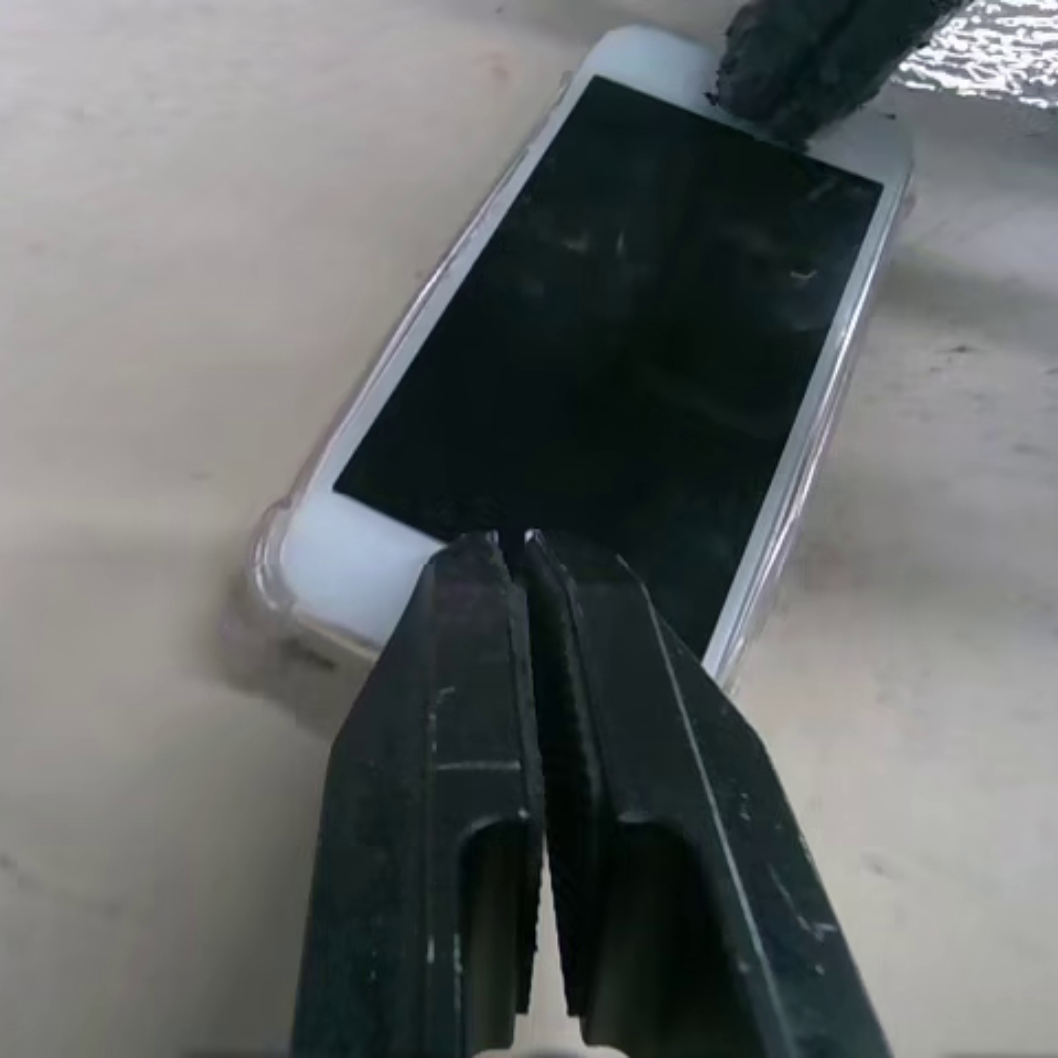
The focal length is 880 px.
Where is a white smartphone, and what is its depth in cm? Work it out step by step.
Pixel: (616, 369)
Edge pixels: (413, 306), (817, 460)
Size in pixels = √((817 - 413)² + (460 - 306)²) = 432 px
True size ≈ 6.0 cm
Distance = focal length · true size / size in pixels = 880 · 6.0 / 432 = 12.2 cm
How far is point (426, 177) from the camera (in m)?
0.145
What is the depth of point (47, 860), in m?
0.096
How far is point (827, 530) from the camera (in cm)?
12.0
